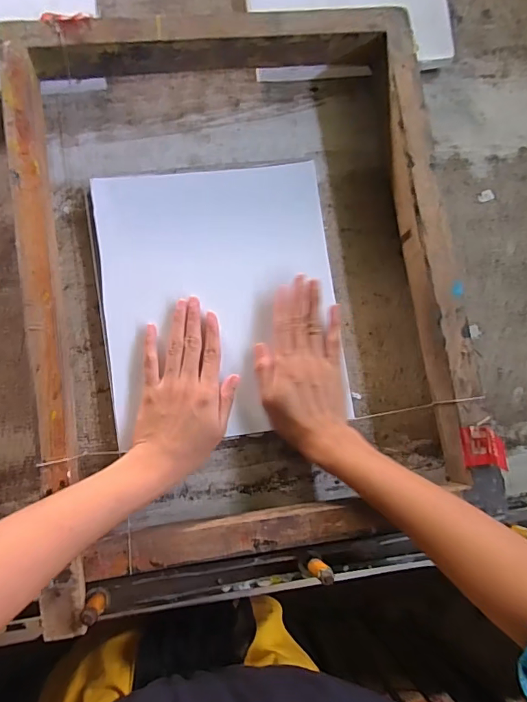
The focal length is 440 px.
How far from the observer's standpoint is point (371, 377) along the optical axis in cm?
46.3

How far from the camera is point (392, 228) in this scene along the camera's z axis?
1.603 feet

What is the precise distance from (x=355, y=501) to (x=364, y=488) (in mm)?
41

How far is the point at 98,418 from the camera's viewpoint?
402mm

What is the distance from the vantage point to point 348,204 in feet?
1.618

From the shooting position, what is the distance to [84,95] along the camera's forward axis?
45.3 centimetres

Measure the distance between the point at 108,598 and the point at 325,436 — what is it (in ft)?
0.755

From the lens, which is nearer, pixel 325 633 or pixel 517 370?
pixel 517 370

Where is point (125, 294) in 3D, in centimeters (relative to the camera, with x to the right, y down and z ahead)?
(-13.6, -5.4, 41.9)

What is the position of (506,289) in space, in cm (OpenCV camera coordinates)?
(25.3, -6.2, 50.8)

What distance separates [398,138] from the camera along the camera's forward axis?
1.541ft

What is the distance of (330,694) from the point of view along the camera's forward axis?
0.787 ft

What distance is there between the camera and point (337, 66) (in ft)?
1.678

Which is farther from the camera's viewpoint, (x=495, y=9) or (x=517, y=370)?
(x=495, y=9)

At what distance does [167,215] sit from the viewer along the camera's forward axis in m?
0.444

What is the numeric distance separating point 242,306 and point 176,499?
20.0cm

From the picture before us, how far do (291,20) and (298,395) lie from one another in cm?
36.9

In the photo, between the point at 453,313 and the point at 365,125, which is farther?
the point at 365,125

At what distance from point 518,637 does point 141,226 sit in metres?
0.449

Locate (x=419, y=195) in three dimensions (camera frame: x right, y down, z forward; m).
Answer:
(0.145, -0.146, 0.454)

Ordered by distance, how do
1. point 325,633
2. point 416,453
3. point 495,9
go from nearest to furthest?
1. point 416,453
2. point 495,9
3. point 325,633

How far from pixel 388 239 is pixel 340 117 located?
0.145 metres

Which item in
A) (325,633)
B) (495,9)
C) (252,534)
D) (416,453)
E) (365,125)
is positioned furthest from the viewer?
(325,633)
